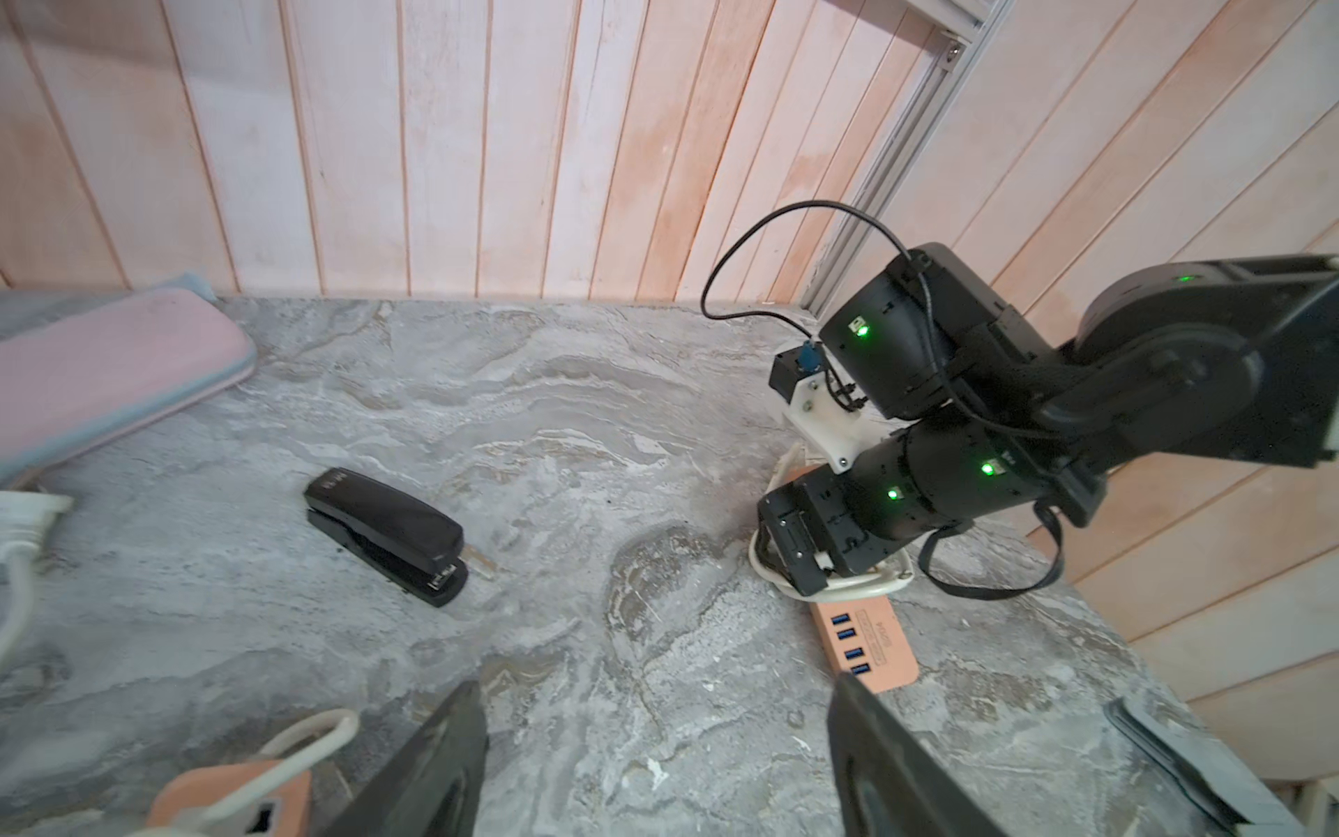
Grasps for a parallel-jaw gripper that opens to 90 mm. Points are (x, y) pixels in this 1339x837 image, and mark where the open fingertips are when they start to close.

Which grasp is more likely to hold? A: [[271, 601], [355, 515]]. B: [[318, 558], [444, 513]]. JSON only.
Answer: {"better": "B", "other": "finger_hits_object"}

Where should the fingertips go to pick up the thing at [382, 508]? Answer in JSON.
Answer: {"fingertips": [[349, 587], [440, 502]]}

